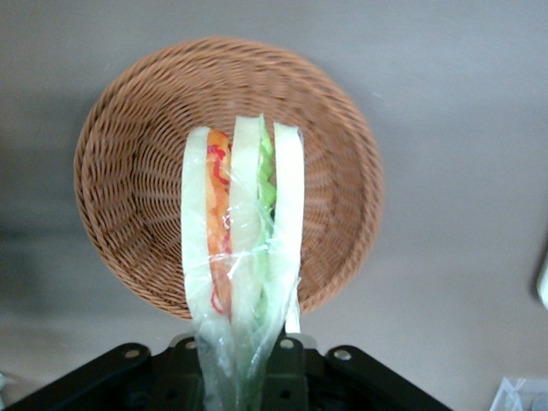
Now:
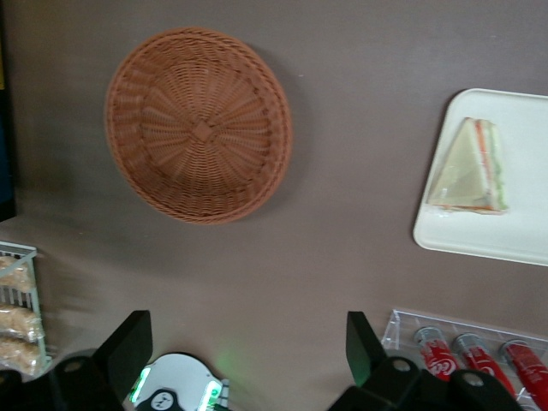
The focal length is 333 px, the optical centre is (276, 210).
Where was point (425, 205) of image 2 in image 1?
out of view
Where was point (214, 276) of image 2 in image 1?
hidden
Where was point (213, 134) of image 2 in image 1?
hidden
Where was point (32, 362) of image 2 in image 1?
out of view
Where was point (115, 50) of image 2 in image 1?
[76, 86]
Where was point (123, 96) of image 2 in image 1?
[102, 158]
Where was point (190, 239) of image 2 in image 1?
hidden
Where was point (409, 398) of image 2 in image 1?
on the gripper
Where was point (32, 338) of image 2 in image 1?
out of view
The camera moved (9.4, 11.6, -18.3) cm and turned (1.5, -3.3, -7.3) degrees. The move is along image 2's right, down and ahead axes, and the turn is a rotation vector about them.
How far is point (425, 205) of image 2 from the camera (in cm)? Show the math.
In image 1: out of view, so can't triangulate
Depth by eye: about 55.3 cm
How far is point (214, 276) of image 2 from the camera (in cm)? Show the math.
In image 1: hidden, so can't triangulate
Depth by eye: about 66.0 cm
